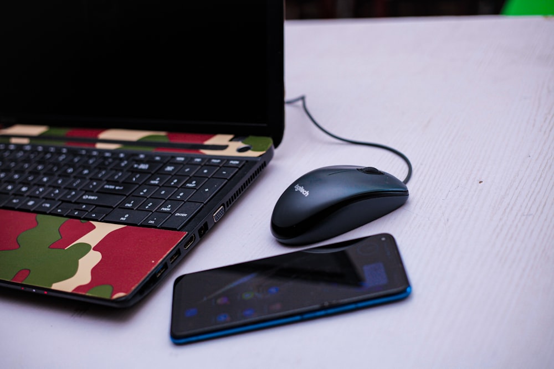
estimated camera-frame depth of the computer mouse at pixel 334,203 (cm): 45.0
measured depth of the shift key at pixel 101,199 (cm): 51.3
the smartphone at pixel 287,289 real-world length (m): 0.151
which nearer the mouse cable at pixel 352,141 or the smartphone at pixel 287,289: smartphone
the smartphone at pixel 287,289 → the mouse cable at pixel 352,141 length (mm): 215
